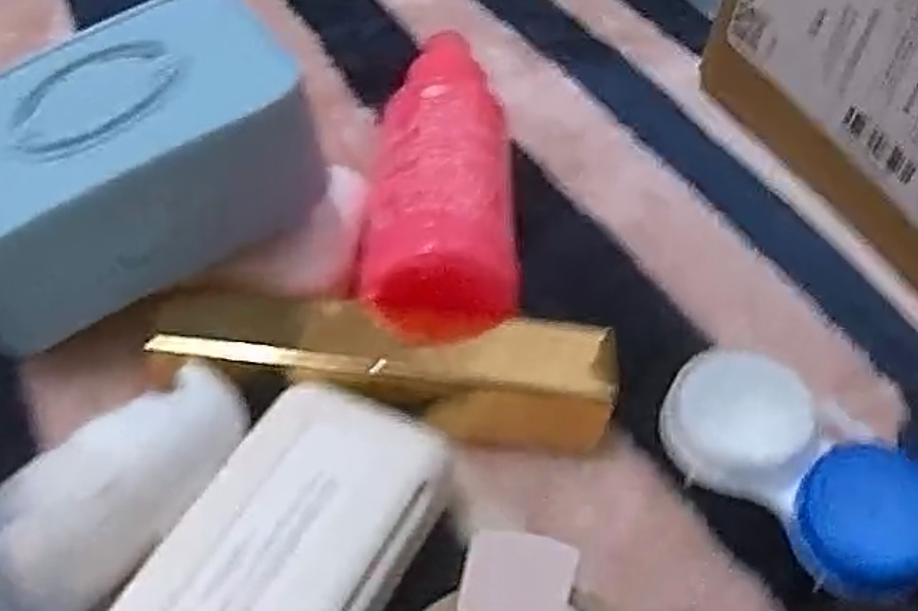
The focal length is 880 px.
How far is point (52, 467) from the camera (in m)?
0.118
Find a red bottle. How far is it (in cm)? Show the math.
Position in the image: (440, 196)
Edges: (367, 184), (514, 190)
Span in pixels = √((514 - 367)² + (190 - 184)²) = 147 px
Physical span ≈ 3.1 cm
Depth = focal length × physical span / span in pixels = 880 × 3.1 / 147 = 18.6 cm
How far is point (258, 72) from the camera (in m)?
0.152
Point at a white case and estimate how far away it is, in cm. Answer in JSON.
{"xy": [249, 588], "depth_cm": 12.0}
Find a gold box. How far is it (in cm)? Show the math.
Position in the image: (404, 368)
Edges: (145, 346), (618, 394)
Span in pixels = √((618 - 145)² + (394 - 346)²) = 475 px
Physical span ≈ 8.8 cm
Depth = focal length × physical span / span in pixels = 880 × 8.8 / 475 = 16.3 cm
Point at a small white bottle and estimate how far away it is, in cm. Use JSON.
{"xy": [75, 511], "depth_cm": 11.8}
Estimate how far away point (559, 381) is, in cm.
16.1
